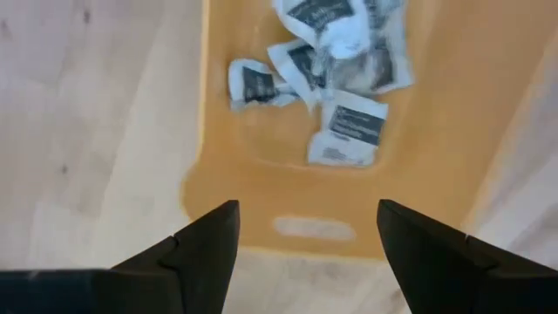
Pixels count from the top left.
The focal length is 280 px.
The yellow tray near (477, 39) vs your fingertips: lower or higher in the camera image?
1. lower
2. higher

2.

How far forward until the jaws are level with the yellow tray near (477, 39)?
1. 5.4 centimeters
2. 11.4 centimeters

1.

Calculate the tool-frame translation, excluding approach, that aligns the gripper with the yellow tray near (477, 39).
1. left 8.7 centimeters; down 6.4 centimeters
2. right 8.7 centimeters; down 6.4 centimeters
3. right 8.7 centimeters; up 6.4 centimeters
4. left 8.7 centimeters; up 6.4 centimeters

3.

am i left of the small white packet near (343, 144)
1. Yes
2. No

1.

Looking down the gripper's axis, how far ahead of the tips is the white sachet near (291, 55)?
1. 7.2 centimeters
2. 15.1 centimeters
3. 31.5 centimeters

1.

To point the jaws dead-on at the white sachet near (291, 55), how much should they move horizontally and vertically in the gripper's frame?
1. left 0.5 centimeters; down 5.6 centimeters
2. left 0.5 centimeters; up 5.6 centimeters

2.

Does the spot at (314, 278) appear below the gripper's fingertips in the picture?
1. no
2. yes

2.

